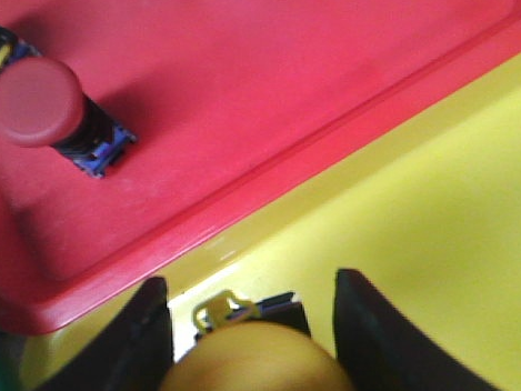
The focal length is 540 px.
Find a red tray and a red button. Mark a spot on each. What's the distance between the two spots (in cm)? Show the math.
Red tray: at (259, 43), depth ≈ 29.9 cm
Red button: at (37, 99), depth ≈ 22.2 cm
Difference across the image ≈ 9.9 cm
Depth difference = 29.9 - 22.2 = 7.7 cm
Total distance = √(difference across the image² + depth difference²) = √(9.9² + 7.7²) = 12.5 cm
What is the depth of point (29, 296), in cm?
25.1
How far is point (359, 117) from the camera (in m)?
0.259
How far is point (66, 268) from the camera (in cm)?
28.1
